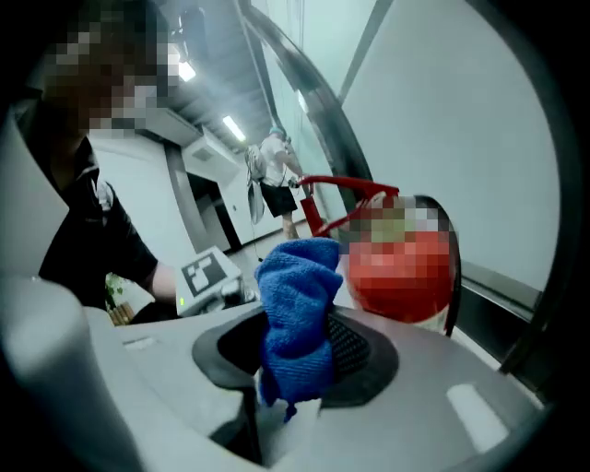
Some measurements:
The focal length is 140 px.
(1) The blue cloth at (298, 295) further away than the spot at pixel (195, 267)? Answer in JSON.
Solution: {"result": false}
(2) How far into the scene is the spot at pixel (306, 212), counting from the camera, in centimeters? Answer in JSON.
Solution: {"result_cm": 177.0}
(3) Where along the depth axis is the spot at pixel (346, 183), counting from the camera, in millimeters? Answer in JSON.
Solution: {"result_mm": 134}
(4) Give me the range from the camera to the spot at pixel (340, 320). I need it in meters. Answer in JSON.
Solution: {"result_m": 0.063}
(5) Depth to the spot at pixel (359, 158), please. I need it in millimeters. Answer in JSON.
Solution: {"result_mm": 524}
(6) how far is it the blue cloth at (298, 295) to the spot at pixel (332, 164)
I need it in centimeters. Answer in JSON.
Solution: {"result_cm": 71.3}
